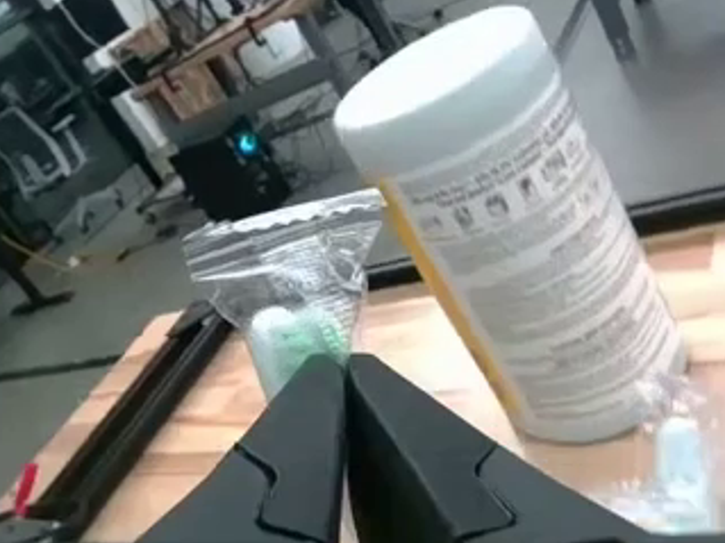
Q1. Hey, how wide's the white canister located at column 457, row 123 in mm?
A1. 99 mm

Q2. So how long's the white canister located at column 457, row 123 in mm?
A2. 227 mm

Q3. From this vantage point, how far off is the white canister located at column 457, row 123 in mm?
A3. 320 mm

